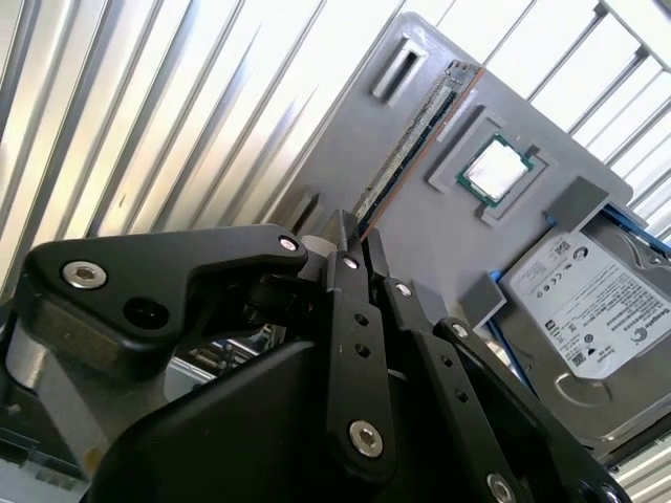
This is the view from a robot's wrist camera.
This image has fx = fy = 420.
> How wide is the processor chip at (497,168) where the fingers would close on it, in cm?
Something like 3.6 cm.
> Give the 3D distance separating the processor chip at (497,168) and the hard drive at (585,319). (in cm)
~10.6 cm
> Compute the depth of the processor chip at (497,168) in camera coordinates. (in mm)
Somewhere near 270 mm.
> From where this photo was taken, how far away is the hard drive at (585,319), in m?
The hard drive at (585,319) sits about 0.237 m away.
